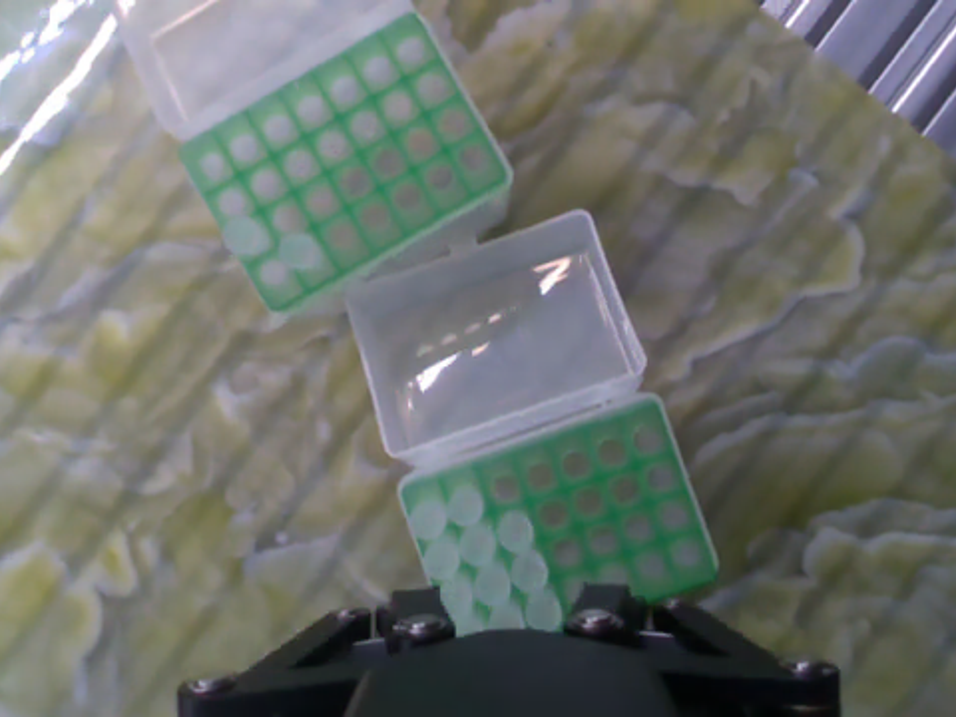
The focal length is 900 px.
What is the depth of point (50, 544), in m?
0.529
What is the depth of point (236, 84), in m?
0.520
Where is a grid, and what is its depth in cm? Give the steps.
Location: (357, 158)
Opposite edges: (224, 237), (465, 97)
Size in the image = √((465 − 224)² + (237 − 97)²) = 279 px
Real size ≈ 12.0 cm
Depth = focal length × real size / size in the image = 900 × 12.0 / 279 = 38.7 cm
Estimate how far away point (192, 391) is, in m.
0.528
